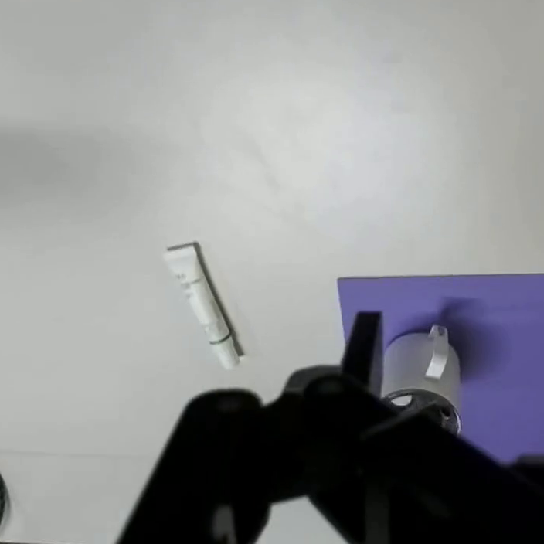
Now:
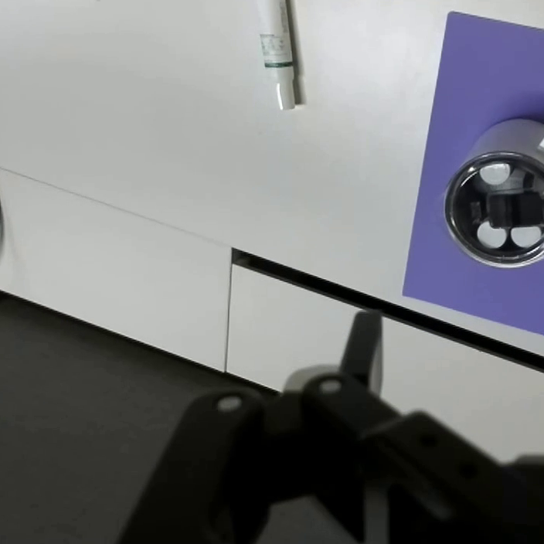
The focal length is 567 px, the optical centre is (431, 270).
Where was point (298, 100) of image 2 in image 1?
[241, 354]
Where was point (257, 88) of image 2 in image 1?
[208, 358]
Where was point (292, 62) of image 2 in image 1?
[229, 333]
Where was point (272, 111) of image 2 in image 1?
[222, 371]
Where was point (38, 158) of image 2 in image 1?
[30, 439]
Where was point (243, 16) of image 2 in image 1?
[182, 310]
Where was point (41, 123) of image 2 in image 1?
[28, 413]
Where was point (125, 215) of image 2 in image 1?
[117, 462]
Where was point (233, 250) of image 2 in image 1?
hidden
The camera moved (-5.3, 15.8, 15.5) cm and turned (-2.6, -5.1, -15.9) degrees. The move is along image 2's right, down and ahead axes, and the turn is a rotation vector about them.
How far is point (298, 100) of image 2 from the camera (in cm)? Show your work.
Same point in image 1: (241, 354)
Lens distortion: small
With the camera's turn undone = (241, 354) rotated by (2.6, 5.1, 15.9) degrees = (284, 280)
Disparity in y = 280 - 100 = 180 px
Pixels from centre = 280 - 270 = 10 px
Depth = (focal length × move down - pixels from centre × move ahead) / disparity = (567 × 15.8 - 10 × 15.5) / 180 = (8958.6 - 155) / 180 = 8803.6 / 180 = 48.9 cm
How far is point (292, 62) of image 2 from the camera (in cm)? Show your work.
Same point in image 1: (229, 333)
Lens distortion: small
With the camera's turn undone = (229, 333) rotated by (2.6, 5.1, 15.9) degrees = (278, 257)
Disparity in y = 257 - 62 = 195 px
Pixels from centre = 257 - 270 = -13 px
Depth = (focal length × move down - pixels from centre × move ahead) / disparity = (567 × 15.8 - (-13) × 15.5) / 195 = (8958.6 - (-201.5)) / 195 = 9160.1 / 195 = 47.0 cm
